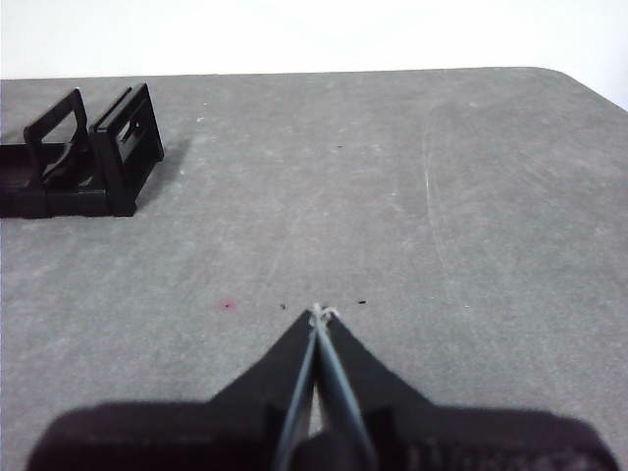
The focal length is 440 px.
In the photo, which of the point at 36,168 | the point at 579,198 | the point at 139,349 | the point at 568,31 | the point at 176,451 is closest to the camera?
the point at 176,451

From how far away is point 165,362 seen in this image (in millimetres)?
256

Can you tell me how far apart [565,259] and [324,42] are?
51.3 cm

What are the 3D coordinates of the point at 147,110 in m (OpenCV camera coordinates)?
(-0.172, -0.122, 0.439)

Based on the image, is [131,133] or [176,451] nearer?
[176,451]

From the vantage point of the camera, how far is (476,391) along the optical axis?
0.241 m

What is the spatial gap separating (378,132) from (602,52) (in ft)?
1.500

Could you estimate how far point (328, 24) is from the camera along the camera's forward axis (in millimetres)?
676

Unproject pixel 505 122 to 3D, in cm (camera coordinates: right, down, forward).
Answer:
(22.4, -13.7, 54.2)

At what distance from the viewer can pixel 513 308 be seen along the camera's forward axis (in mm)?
290

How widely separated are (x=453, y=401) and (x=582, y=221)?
22.3cm

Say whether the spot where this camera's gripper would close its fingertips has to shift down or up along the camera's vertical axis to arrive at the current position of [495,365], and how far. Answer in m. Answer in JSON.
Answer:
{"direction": "down", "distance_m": 0.049}

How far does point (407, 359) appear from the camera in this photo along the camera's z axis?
0.257 m

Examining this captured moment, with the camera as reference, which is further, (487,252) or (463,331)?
(487,252)

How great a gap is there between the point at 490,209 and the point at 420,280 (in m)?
0.119

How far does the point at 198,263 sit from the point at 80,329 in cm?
8.7

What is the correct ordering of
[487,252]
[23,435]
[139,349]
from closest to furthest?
[23,435] → [139,349] → [487,252]

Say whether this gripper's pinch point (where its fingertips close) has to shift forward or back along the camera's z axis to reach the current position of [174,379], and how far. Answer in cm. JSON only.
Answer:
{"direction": "forward", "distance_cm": 11.3}

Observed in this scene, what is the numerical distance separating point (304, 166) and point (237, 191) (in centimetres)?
8.0

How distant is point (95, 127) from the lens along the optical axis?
0.347 metres

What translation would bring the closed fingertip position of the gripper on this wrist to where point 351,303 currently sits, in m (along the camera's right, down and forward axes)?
(0.020, 0.020, 0.160)

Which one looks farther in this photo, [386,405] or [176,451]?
[386,405]

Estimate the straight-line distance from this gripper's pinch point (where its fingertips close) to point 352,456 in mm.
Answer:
54

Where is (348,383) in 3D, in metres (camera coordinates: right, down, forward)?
(0.005, 0.029, 0.087)

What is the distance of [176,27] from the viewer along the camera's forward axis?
671 mm

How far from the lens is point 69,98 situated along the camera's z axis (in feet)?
1.360

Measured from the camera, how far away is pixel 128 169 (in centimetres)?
38.9
